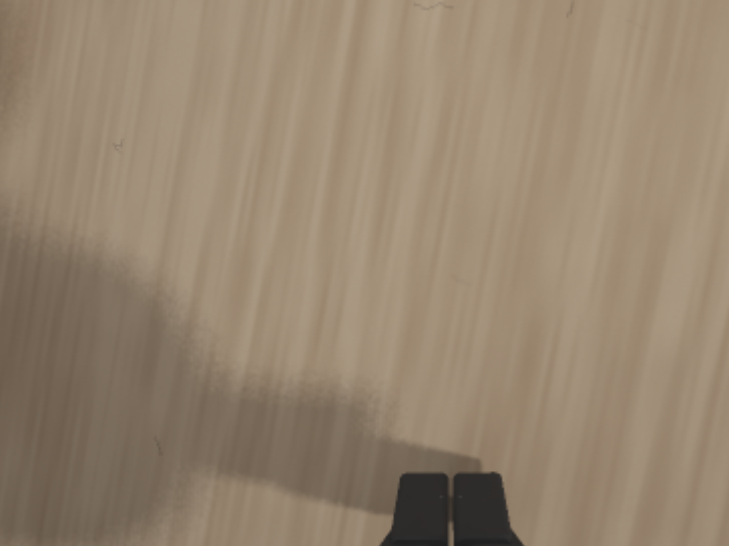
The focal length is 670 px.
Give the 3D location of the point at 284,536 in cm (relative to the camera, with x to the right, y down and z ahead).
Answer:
(-1.5, 5.2, 14.9)

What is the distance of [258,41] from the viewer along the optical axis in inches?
5.30

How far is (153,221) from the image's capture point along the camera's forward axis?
0.486 feet

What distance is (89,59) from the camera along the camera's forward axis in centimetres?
14.7

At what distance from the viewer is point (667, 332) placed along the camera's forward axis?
119 mm

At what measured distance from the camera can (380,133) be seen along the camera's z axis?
13.0cm

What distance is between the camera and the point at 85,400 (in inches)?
6.28

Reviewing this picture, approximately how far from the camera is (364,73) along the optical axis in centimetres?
12.9

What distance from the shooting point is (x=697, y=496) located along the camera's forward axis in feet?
0.399

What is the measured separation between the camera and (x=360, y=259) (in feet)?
0.443
